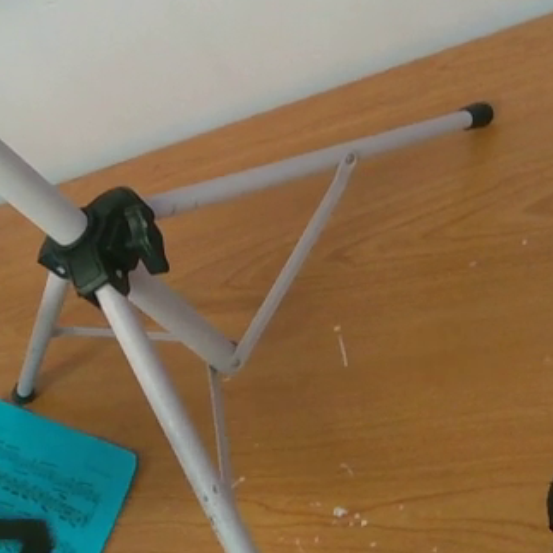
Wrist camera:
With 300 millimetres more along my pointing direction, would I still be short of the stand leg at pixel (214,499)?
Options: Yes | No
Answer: No
